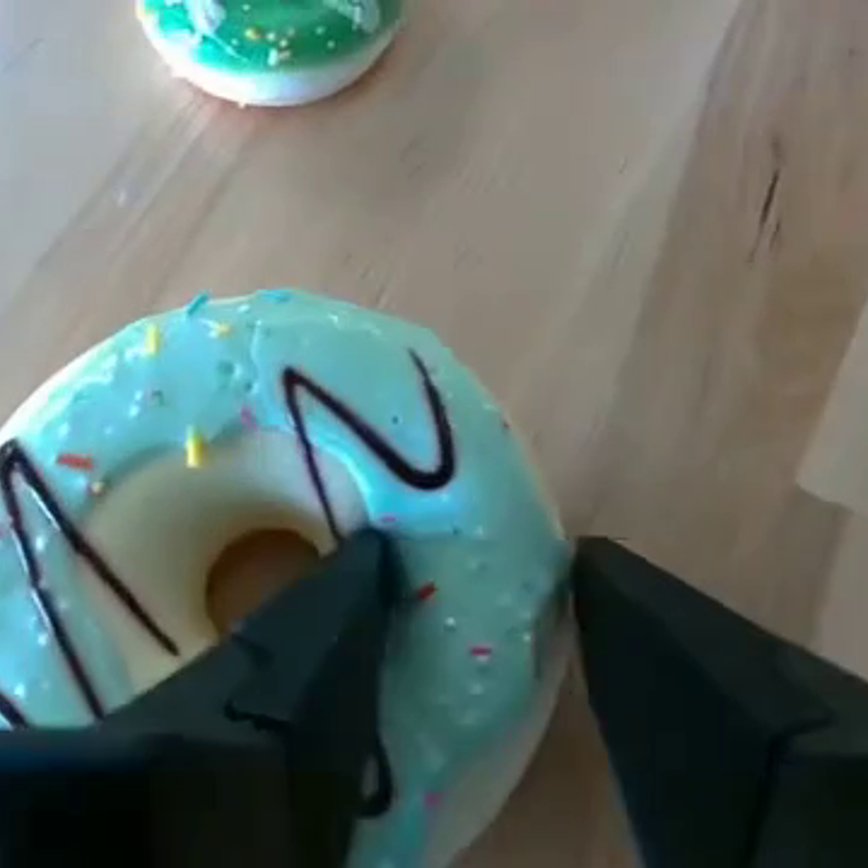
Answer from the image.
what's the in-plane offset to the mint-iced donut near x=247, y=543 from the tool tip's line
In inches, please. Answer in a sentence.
The offset is 1.4 inches left and 0.2 inches up.
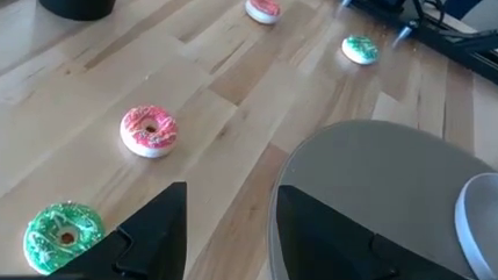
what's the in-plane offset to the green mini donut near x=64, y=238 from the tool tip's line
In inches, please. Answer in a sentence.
The offset is 3.9 inches left and 3.2 inches down.
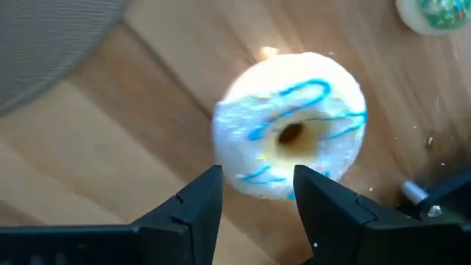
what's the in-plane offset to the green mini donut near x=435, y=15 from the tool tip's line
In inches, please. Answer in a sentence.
The offset is 3.3 inches right and 2.7 inches up.
